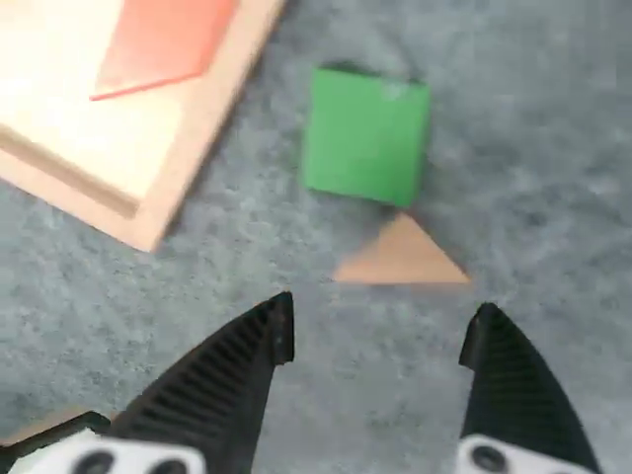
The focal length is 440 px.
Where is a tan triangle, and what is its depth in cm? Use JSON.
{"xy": [403, 257], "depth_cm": 15.2}
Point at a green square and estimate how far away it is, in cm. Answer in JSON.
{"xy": [366, 134], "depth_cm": 13.6}
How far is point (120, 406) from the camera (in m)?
0.198
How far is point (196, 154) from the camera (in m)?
0.138
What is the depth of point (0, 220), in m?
0.159
